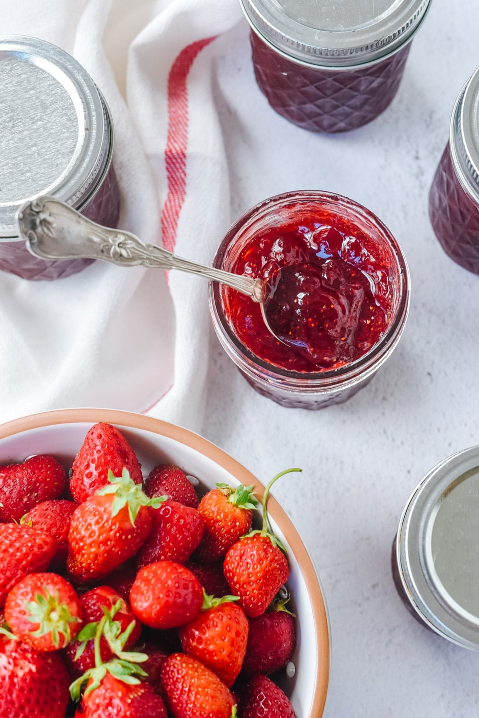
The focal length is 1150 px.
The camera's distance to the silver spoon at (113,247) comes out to 0.402 meters.
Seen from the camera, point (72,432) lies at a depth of 0.433 meters.
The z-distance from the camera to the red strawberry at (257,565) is 0.408 meters.
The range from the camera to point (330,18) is 0.451 meters.
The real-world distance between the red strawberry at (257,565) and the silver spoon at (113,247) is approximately 0.123 meters.
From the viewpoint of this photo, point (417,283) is 0.510 meters away.
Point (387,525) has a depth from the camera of 0.495 meters.
